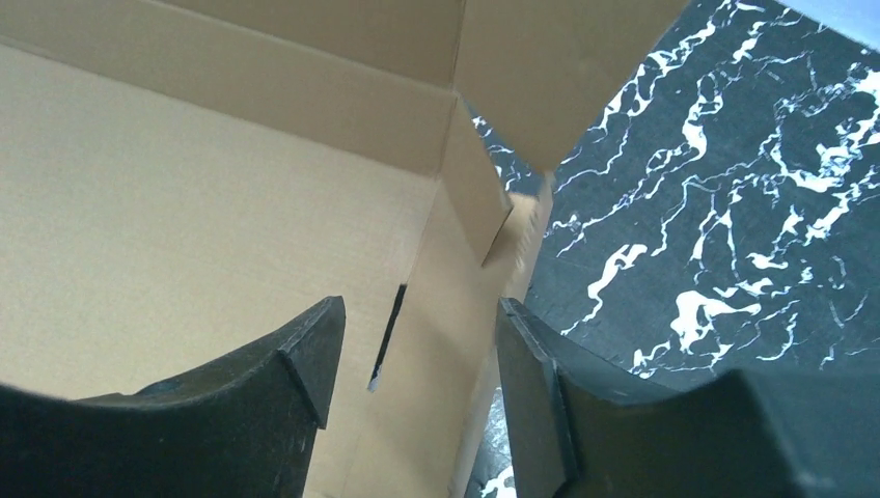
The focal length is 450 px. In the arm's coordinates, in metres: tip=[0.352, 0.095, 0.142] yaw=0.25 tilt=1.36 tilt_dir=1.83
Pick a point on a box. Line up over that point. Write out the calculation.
Box: at (248, 171)
Going straight down, the gripper lands at: (433, 385)
Error right in the image ≈ -0.108 m
Error up in the image ≈ 0.114 m
Image right, in the arm's axes = (cos(yaw), sin(yaw)) = (cos(0.25), sin(0.25)) = (0.969, 0.247)
Image up, in the arm's axes = (-sin(yaw), cos(yaw)) = (-0.247, 0.969)
Move = error right × image right + error up × image up = -0.108 × (0.969, 0.247) + 0.114 × (-0.247, 0.969) = (-0.133, 0.084) m
Target = tip + move = (0.352, 0.095) + (-0.133, 0.084) = (0.219, 0.179) m
Distance to move = √((-0.133)² + 0.084²) = 0.157 m
Lined up before moving (within 0.02 m)? 0.157 ≥ 0.02, so no
